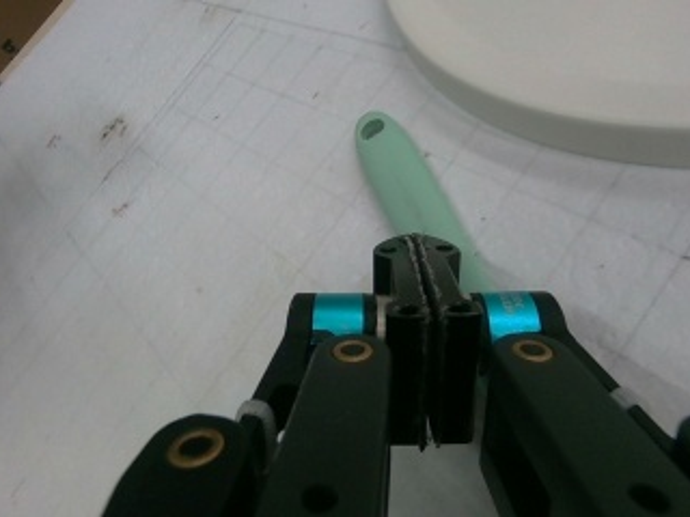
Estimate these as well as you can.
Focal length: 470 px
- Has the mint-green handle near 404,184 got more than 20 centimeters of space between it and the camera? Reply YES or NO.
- NO
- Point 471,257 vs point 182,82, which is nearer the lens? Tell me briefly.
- point 471,257
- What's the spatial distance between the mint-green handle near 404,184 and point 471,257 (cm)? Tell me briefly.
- ~2.9 centimeters
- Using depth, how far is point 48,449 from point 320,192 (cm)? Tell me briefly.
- The distance is about 12.0 centimeters.
